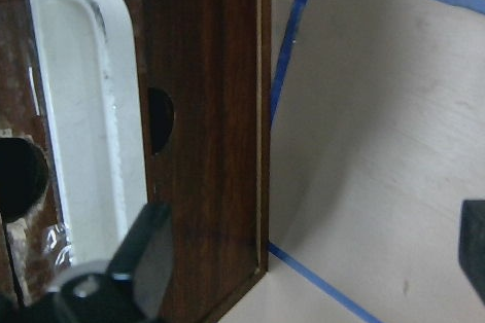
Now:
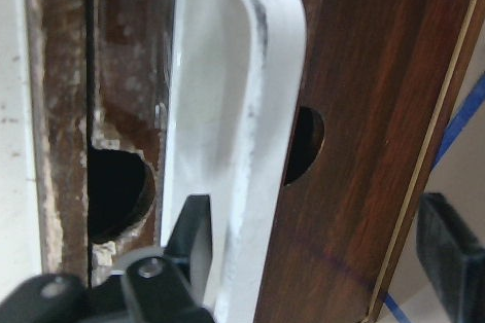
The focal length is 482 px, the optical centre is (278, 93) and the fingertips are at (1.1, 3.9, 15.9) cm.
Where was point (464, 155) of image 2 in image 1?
[289, 108]
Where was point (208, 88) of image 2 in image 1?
[71, 76]
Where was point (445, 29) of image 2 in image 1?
[244, 15]
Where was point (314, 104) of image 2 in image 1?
[158, 84]
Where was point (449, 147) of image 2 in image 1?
[277, 105]
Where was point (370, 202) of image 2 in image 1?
[228, 162]
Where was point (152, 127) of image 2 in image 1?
[35, 114]
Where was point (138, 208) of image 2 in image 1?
[37, 186]
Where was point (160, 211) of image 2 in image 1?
[55, 185]
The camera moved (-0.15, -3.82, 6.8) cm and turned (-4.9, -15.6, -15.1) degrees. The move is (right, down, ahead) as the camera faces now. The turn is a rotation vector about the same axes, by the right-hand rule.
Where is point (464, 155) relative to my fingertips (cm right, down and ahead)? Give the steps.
In image 1: (289, 108)
Lens distortion: small
Without the rotation = (289, 108) rotated by (4.9, 15.6, 15.1) degrees = (424, 87)
Parallax in y = 87 - 155 = -68 px
Pixels from centre = 87 - 93 = -6 px
Depth = (focal length * move down - pixels from centre * move ahead) / parallax = (482 * (-3.82) - (-6) * 6.8) / (-68) = (-1841.24 - (-40.8)) / (-68) = -1800.44 / (-68) = 26.5 cm
Right of the camera = (x - centre x) * depth / focal length = (464 - 278) * 26.5 / 482 = 10.2 cm
Down from the camera = (y - centre y) * depth / focal length = (155 - 93) * 26.5 / 482 = 3.4 cm
Offset = (right, down, depth) - fingertips = (10.2, 3.4, 26.5) - (1.1, 3.9, 15.9) = (9.1, -0.5, 10.6) cm
Would closing now pinch that exact spot? no
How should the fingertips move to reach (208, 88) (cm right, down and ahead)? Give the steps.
In image 1: (71, 76)
Lens distortion: small
Without the rotation = (71, 76) rotated by (4.9, 15.6, 15.1) degrees = (227, 4)
Parallax in y = 4 - 88 = -84 px
Pixels from centre = 4 - 93 = -89 px
Depth = (focal length * move down - pixels from centre * move ahead) / parallax = (482 * (-3.82) - (-89) * 6.8) / (-84) = (-1841.24 - (-605.2)) / (-84) = -1236.04 / (-84) = 14.7 cm
Right of the camera = (x - centre x) * depth / focal length = (208 - 278) * 14.7 / 482 = -2.1 cm
Down from the camera = (y - centre y) * depth / focal length = (88 - 93) * 14.7 / 482 = -0.2 cm
Offset = (right, down, depth) - fingertips = (-2.1, -0.2, 14.7) - (1.1, 3.9, 15.9) = (-3.2, -4.1, -1.2) cm
Would closing now pinch that exact spot? no
